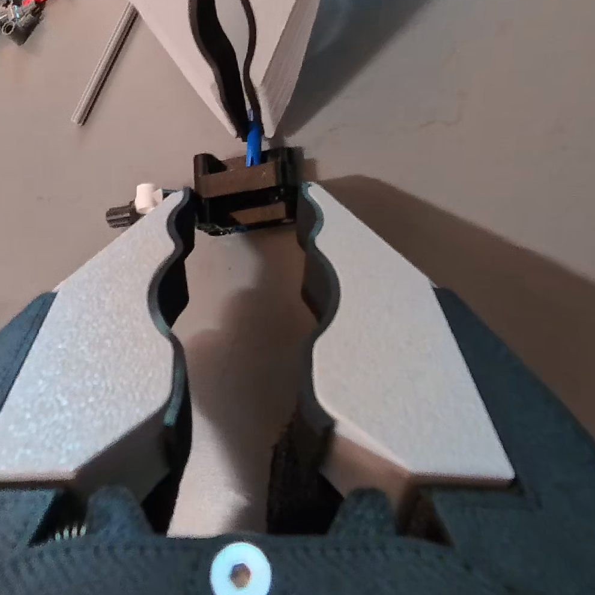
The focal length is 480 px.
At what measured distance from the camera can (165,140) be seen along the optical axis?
0.560 feet

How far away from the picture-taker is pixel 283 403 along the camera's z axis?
148 mm

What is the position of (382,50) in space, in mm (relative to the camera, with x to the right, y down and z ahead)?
(26, -80, 150)

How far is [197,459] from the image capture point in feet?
0.50

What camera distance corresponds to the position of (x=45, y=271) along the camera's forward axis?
0.18 m

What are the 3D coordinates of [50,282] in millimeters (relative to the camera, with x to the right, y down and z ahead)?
(-98, -7, 179)

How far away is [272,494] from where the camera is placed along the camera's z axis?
14.6cm

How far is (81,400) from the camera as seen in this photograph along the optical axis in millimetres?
71

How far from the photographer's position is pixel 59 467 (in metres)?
0.06

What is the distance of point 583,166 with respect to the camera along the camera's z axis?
131 millimetres

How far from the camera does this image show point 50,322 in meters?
0.08
